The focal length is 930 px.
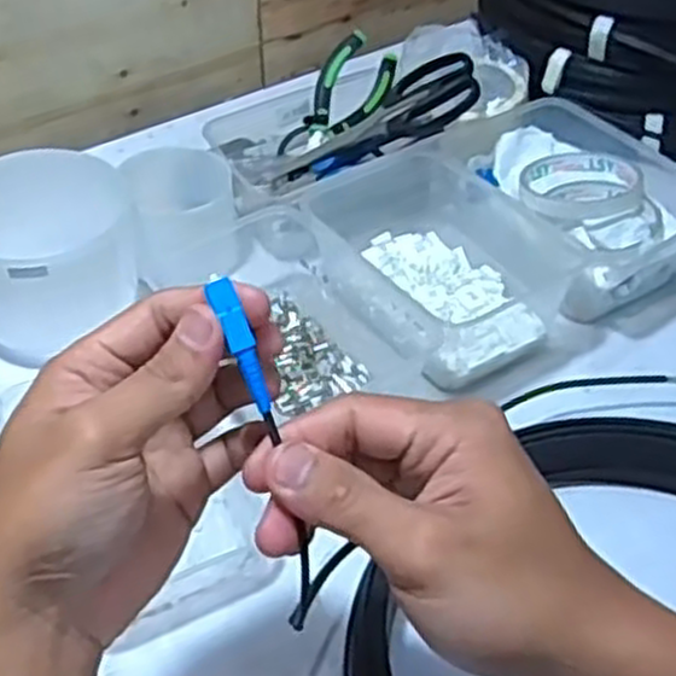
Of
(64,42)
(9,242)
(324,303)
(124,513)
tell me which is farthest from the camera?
(64,42)

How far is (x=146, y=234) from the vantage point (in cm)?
63.9

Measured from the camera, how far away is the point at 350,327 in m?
0.64

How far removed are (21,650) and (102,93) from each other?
0.74 meters

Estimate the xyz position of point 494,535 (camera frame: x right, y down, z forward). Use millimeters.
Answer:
(48, 61, 295)

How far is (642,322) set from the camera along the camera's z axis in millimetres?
646

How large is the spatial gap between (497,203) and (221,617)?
13.45 inches

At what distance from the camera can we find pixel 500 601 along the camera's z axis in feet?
0.96

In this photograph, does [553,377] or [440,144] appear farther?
[440,144]

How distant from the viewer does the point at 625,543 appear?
0.53 m

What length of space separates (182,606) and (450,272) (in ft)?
1.00

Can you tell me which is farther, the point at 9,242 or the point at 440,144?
the point at 440,144

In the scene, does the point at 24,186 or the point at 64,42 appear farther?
the point at 64,42

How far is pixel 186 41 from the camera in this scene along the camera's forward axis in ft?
3.12

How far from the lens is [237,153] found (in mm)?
740

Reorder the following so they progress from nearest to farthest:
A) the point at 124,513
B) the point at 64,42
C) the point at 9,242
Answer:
the point at 124,513 < the point at 9,242 < the point at 64,42

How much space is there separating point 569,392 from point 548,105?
0.783 feet

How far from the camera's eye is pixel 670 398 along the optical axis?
58.9 cm

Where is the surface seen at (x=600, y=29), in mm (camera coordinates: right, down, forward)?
(201, -238, 728)

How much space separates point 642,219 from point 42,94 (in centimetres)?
57.1

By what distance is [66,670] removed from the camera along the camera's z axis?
300mm

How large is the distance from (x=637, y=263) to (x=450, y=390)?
0.479 feet

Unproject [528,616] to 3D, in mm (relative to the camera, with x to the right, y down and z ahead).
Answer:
(58, 85, 294)
